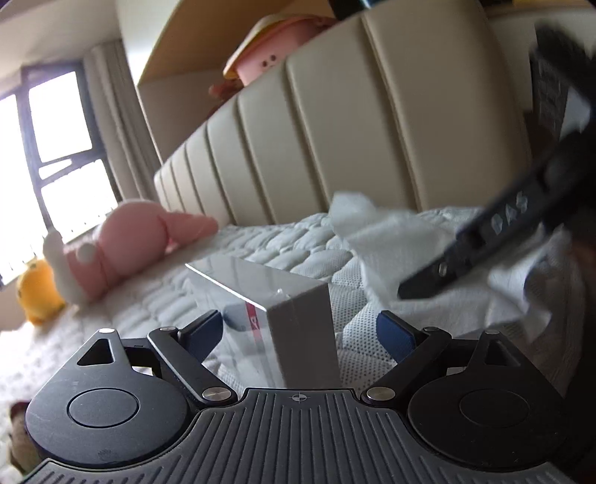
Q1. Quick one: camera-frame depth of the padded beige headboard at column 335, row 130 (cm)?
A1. 44.6 centimetres

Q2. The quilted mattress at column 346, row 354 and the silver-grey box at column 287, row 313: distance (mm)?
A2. 98 millimetres

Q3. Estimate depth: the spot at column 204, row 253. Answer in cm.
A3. 59.8 centimetres

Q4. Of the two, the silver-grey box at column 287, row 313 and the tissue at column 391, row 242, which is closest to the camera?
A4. the silver-grey box

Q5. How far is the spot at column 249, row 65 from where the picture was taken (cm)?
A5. 66.7 centimetres

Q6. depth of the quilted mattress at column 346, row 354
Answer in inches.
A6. 6.9 inches

